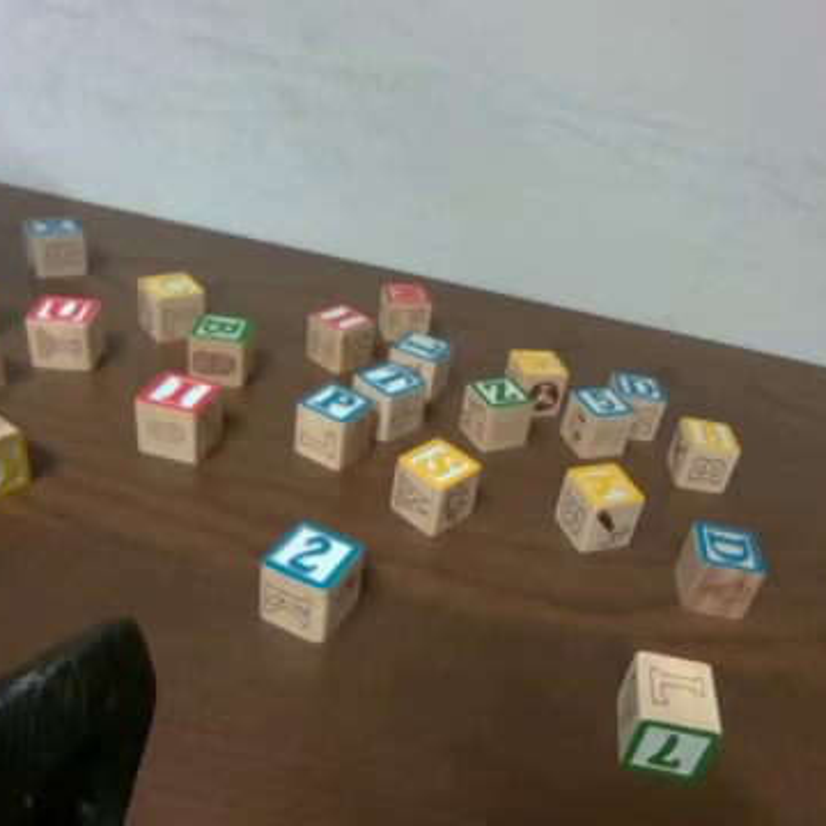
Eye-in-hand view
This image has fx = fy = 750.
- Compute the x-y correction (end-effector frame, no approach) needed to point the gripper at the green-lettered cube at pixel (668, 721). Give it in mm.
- right 53 millimetres; down 137 millimetres
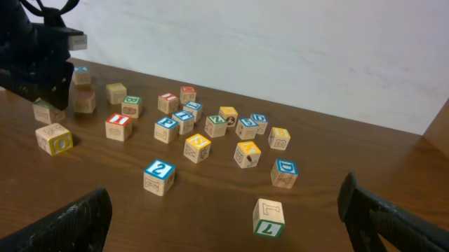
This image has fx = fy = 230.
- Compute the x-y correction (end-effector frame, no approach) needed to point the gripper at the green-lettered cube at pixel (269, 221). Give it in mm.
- right 53 millimetres; down 137 millimetres
